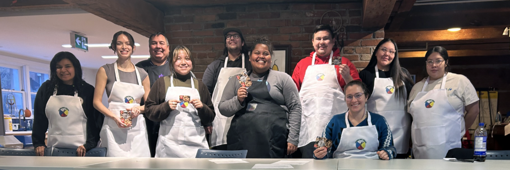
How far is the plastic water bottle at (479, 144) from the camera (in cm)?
232.4
